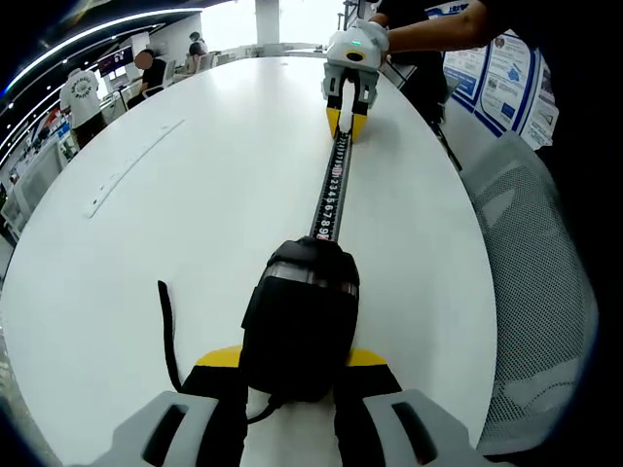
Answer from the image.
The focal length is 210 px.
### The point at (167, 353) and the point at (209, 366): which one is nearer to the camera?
The nearer one is the point at (209, 366).

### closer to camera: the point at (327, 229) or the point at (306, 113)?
The closer one is the point at (327, 229).

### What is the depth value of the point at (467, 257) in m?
Roughly 0.189 meters from the viewpoint.

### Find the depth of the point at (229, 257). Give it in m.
0.180 meters or so.

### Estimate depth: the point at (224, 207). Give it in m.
It's 0.211 meters away.

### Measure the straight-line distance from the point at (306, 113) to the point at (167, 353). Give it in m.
My estimate is 0.440 meters.

